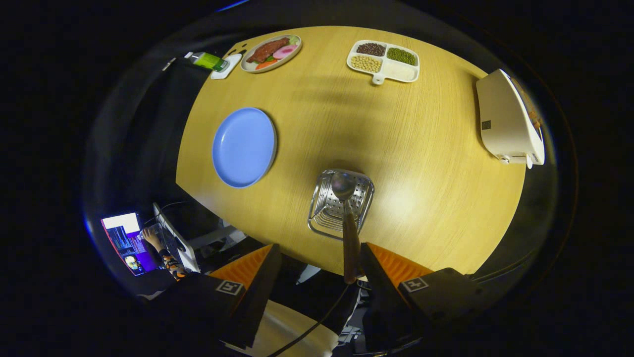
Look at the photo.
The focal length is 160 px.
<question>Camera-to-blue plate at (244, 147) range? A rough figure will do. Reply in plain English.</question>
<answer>The camera is separated from the blue plate at (244, 147) by 352 mm.</answer>
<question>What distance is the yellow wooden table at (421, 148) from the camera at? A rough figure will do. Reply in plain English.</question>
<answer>In this image, the depth of the yellow wooden table at (421, 148) is roughly 249 mm.</answer>
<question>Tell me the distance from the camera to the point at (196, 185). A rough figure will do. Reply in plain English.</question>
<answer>The point at (196, 185) sits 436 mm from the camera.</answer>
